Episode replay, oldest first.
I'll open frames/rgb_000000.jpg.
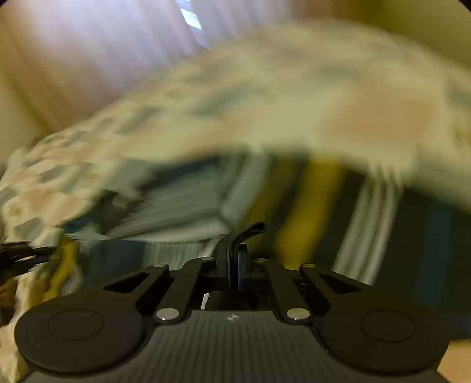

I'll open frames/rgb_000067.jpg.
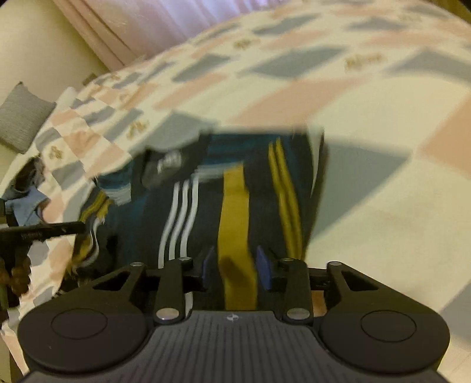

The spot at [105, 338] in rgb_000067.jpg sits 1.7 inches from the camera.
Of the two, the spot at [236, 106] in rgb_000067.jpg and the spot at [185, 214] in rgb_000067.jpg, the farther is the spot at [236, 106] in rgb_000067.jpg.
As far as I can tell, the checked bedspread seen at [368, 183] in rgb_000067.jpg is 6.6 inches from the camera.
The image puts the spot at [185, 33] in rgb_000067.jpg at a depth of 46.5 inches.
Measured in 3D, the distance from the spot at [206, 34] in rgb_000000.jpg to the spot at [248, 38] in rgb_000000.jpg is 10.3 inches.
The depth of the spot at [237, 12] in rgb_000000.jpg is 38.9 inches.
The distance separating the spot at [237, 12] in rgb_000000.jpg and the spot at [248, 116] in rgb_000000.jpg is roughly 44.8 inches.
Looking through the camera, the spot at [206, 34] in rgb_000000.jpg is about 43.4 inches away.
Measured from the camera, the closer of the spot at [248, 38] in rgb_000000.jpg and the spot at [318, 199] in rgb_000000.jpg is the spot at [318, 199] in rgb_000000.jpg.
